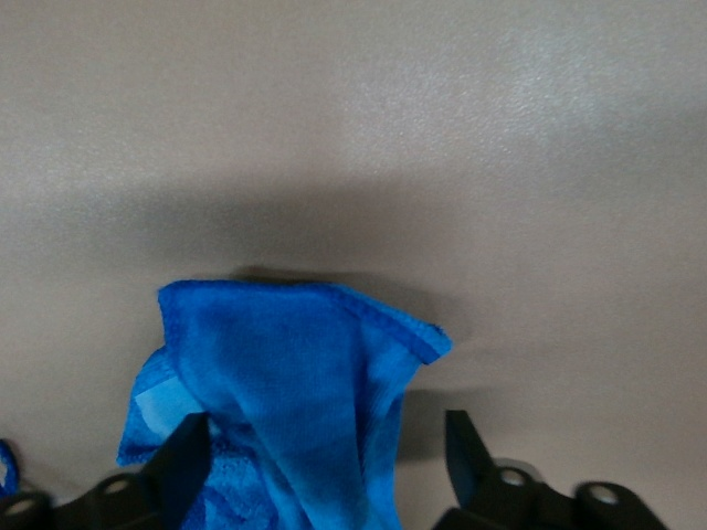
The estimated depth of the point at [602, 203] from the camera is 0.140 meters.
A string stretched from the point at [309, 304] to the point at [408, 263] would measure 0.038 meters.
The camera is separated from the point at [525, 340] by 0.153 meters.
